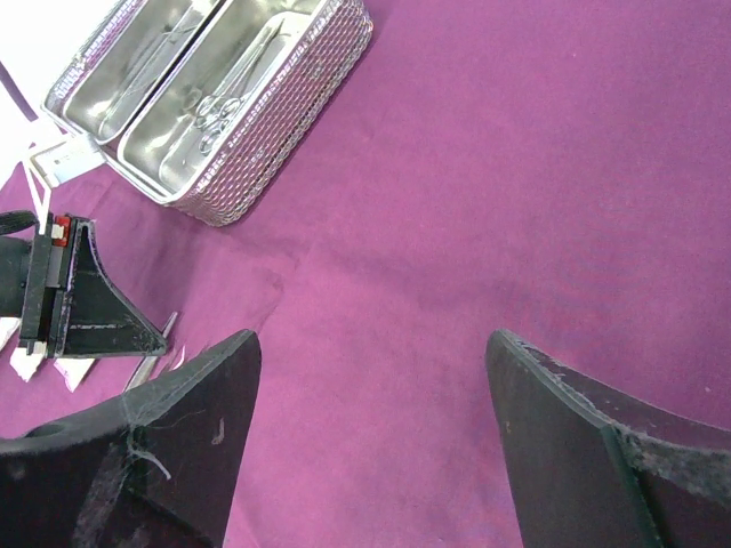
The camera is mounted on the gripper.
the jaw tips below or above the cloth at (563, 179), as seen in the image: below
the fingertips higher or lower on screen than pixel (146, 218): lower
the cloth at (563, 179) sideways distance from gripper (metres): right by 0.120
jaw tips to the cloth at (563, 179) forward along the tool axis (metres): 0.167
